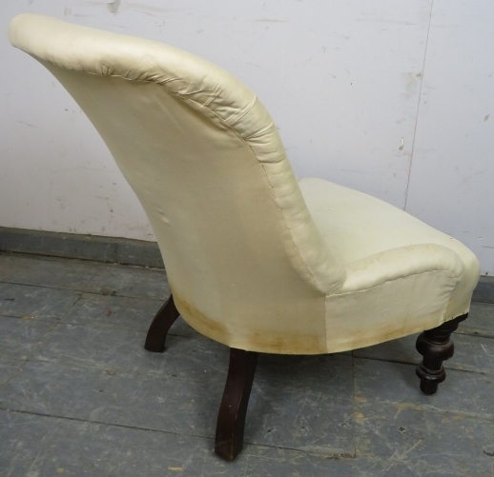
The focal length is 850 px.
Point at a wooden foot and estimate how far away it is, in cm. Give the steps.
Position in the image: (235, 404)
Opposite edges: (225, 460), (243, 350)
Size in pixels = sqrt((243 - 225)**2 + (460 - 350)**2) = 111 px
Real size ~ 23.2 cm
Distance from the camera = focal length * real size / size in pixels = 850 * 23.2 / 111 = 177.7 cm
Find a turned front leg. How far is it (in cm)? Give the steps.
Position in the image: (436, 353)
Opposite edges: (423, 392), (447, 321)
Size in pixels = sqrt((447 - 423)**2 + (392 - 321)**2) = 75 px
Real size ~ 16.9 cm
Distance from the camera = focal length * real size / size in pixels = 850 * 16.9 / 75 = 191.5 cm
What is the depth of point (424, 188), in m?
2.294
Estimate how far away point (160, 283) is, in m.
2.479
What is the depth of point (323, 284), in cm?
161.6
